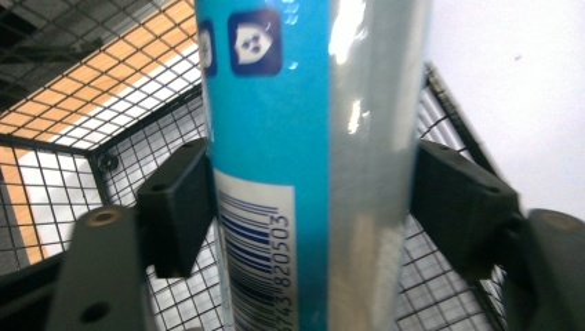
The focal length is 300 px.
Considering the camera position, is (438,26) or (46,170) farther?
(46,170)

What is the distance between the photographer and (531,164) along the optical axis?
169 mm

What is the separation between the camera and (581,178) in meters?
0.164

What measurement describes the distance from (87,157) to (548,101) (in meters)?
0.311

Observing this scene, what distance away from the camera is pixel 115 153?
224mm

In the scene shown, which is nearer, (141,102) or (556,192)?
(556,192)

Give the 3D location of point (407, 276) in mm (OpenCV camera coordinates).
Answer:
(67, 64, 173)

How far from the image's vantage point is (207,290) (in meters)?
0.193

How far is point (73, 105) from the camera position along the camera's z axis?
0.255 meters

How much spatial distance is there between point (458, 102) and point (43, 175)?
0.275 m

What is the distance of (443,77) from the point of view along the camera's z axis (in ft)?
0.596

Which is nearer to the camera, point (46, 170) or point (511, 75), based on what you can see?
point (511, 75)

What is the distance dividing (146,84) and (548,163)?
25.9 centimetres

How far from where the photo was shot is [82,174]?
224 millimetres

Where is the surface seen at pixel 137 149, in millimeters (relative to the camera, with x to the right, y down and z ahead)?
(-113, -12, 218)

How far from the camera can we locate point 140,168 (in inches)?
8.53

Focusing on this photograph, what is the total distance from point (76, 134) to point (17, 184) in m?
0.051

